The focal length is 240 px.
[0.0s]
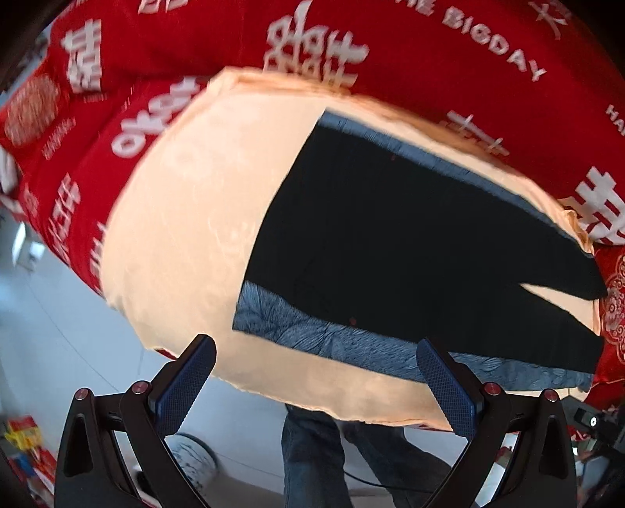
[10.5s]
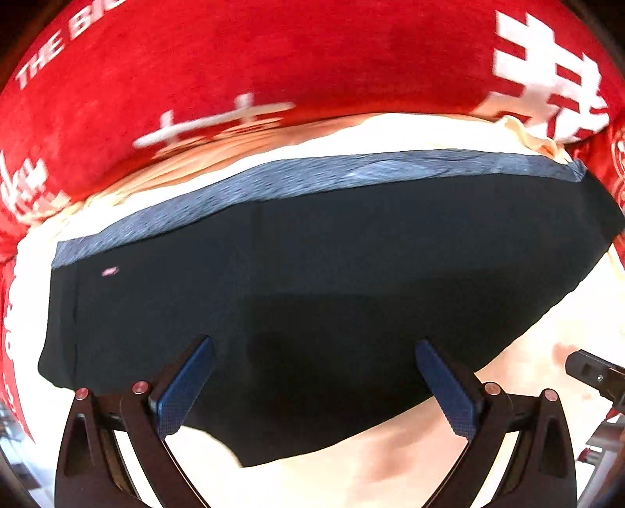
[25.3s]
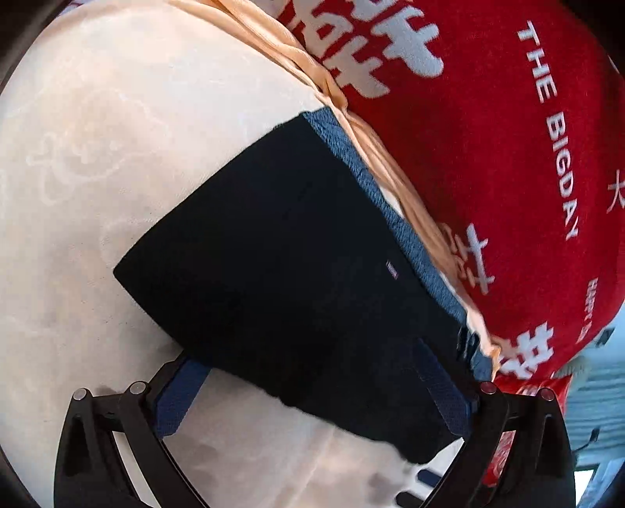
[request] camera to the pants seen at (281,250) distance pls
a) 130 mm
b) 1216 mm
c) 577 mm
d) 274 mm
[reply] a) 130 mm
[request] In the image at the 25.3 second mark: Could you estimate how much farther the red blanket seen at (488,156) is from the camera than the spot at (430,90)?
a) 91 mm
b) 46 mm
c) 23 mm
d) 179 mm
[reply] c) 23 mm
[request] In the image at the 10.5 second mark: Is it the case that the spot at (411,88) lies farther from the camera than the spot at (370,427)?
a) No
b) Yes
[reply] b) Yes
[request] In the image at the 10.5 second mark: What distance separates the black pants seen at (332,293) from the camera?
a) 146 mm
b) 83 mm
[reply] a) 146 mm
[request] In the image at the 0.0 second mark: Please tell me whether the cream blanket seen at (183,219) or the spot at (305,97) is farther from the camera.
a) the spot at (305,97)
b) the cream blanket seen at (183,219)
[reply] a) the spot at (305,97)
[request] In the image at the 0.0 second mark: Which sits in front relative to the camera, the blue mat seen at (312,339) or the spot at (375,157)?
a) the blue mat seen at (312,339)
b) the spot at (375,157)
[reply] a) the blue mat seen at (312,339)
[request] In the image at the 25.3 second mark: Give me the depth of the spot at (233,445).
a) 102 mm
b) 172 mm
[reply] a) 102 mm
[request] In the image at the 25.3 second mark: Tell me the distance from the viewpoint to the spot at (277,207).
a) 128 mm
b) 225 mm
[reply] a) 128 mm
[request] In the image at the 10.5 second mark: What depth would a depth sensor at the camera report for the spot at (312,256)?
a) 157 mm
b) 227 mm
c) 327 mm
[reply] a) 157 mm
